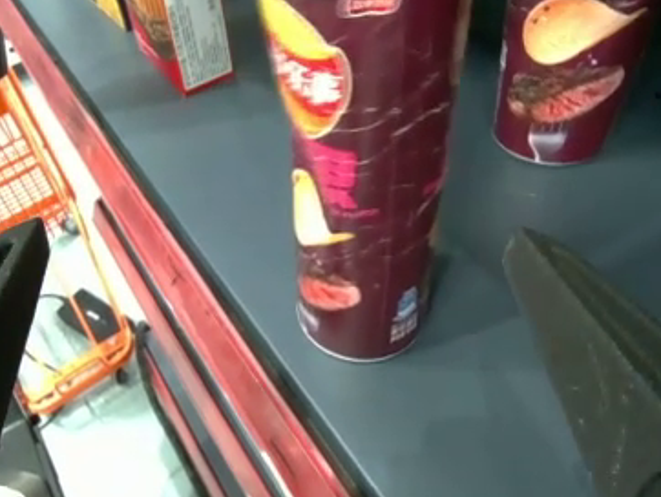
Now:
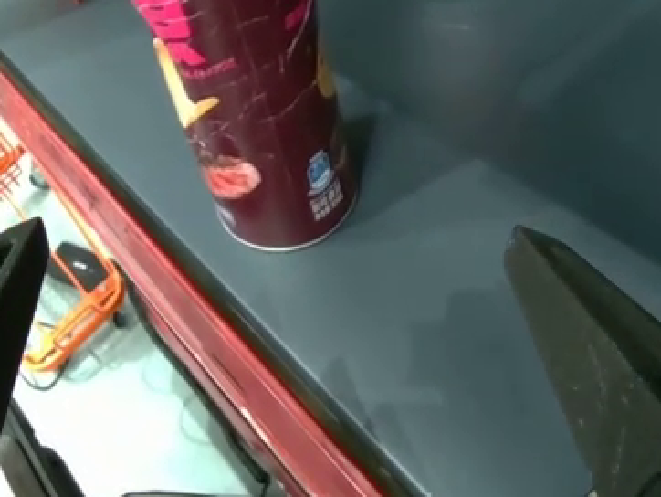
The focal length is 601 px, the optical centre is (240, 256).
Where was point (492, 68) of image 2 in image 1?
[555, 235]
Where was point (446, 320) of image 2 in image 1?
[498, 455]
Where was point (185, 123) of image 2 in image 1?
[307, 241]
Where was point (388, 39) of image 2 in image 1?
[464, 190]
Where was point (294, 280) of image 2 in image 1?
[363, 390]
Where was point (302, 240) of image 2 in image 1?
[372, 355]
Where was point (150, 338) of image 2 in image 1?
[148, 400]
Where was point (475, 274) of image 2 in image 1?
[527, 418]
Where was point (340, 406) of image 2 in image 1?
out of view
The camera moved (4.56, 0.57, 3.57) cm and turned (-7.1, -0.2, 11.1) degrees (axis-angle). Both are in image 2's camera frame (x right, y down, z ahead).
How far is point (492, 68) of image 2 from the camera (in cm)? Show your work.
Match in image 1: (555, 235)
Lens distortion: small
Corrected for the turn = (555, 235) rotated by (7.1, 0.2, -11.1) degrees = (546, 98)
Disparity in x = 546 - 492 = 54 px
Pixels from centre = 546 - 240 = 306 px
Depth = (focal length * move right - pixels from centre * move ahead) / disparity = (601 * 4.56 - 306 * 3.57) / 54 = (2740.56 - 1092.42) / 54 = 1648.14 / 54 = 30.5 cm
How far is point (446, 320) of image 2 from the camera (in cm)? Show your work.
Match in image 1: (498, 455)
Lens distortion: small
Corrected for the turn = (498, 455) rotated by (7.1, 0.2, -11.1) degrees = (519, 324)
Disparity in x = 519 - 446 = 73 px
Pixels from centre = 519 - 240 = 279 px
Depth = (focal length * move right - pixels from centre * move ahead) / disparity = (601 * 4.56 - 279 * 3.57) / 73 = (2740.56 - 996.03) / 73 = 1744.53 / 73 = 23.9 cm
